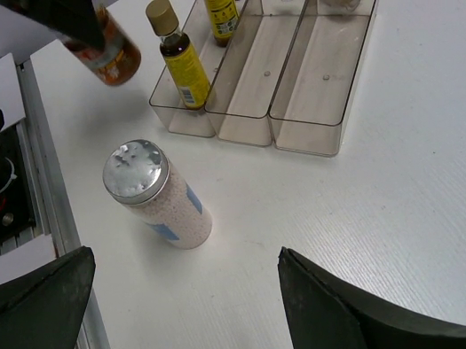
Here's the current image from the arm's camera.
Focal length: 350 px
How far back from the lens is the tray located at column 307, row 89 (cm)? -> 44.9 cm
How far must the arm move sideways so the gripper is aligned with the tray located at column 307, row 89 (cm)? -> right: 14.3 cm
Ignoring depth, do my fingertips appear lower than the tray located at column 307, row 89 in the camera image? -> yes
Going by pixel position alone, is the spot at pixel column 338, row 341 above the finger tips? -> no
